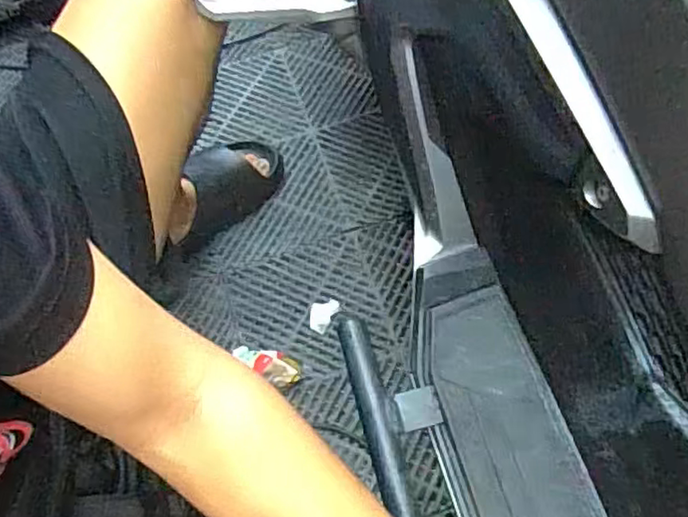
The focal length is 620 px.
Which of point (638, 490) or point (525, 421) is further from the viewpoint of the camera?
point (525, 421)

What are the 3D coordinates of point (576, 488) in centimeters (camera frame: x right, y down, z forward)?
(17.2, 17.0, 46.0)

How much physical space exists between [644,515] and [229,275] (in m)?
0.63

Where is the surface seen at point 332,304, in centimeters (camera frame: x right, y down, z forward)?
(-1.5, 6.3, 86.3)

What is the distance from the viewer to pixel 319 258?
2.994 ft

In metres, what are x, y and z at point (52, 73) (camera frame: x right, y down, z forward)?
(-0.231, -0.146, 0.496)

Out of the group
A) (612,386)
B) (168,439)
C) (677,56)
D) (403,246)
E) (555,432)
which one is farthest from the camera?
(403,246)

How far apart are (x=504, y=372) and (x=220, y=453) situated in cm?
24.7

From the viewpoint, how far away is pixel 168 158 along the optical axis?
0.69 m

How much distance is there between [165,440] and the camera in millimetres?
330

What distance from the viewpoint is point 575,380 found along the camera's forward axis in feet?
1.50

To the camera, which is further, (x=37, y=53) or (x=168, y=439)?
(x=37, y=53)

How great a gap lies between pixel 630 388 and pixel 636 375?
13 millimetres

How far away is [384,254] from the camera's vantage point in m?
0.91

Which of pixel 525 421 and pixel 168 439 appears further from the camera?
pixel 525 421

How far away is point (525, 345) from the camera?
49.7 centimetres

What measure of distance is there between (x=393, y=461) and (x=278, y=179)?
0.58 meters

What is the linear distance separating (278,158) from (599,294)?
2.134ft

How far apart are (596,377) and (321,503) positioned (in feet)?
0.70

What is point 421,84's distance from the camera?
18.18 inches

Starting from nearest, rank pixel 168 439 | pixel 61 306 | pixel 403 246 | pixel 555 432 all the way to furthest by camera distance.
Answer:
pixel 61 306 < pixel 168 439 < pixel 555 432 < pixel 403 246

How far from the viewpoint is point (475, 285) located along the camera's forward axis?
50.9cm

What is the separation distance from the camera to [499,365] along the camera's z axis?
0.49m
